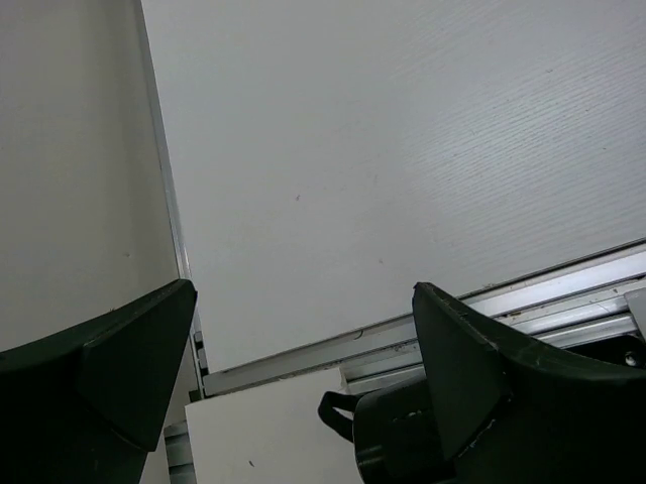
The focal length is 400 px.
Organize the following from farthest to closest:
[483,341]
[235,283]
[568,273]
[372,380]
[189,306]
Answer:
[235,283] → [372,380] → [568,273] → [189,306] → [483,341]

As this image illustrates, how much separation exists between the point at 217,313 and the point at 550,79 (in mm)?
355

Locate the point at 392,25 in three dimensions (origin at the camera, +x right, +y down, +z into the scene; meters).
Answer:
(0.068, -0.194, 0.346)

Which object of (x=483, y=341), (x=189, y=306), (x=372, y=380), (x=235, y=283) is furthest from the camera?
(x=235, y=283)

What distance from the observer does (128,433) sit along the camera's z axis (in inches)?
3.99

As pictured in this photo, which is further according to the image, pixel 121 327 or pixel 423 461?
pixel 423 461

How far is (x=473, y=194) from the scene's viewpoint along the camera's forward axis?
296 mm

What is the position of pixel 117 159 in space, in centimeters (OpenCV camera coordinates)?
(-25.4, -11.1, 50.5)

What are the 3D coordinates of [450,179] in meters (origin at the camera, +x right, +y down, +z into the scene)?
(0.105, -0.051, 0.306)

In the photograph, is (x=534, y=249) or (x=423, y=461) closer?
(x=423, y=461)

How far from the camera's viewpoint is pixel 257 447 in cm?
36.2

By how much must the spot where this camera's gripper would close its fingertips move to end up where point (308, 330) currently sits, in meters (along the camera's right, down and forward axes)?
(-0.001, 0.059, 0.206)

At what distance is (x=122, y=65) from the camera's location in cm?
55.5

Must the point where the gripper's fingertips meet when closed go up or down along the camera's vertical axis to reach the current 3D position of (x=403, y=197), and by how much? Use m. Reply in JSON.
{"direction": "up", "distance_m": 0.057}

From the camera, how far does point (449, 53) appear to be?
31.7 centimetres

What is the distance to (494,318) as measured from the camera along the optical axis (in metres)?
0.284

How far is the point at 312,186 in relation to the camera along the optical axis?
0.370m

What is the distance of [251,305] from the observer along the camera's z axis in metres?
0.391

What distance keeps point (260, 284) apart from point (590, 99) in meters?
0.302

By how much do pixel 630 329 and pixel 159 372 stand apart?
0.269 metres

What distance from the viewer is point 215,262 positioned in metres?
0.421

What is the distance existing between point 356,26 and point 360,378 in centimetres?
31.5

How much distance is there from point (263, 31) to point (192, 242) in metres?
0.242

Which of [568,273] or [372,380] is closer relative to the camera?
[568,273]

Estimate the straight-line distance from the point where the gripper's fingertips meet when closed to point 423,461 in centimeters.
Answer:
8.8

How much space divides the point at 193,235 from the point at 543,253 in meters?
0.341

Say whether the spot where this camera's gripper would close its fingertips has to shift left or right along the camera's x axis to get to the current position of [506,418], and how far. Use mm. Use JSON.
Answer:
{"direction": "right", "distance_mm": 42}
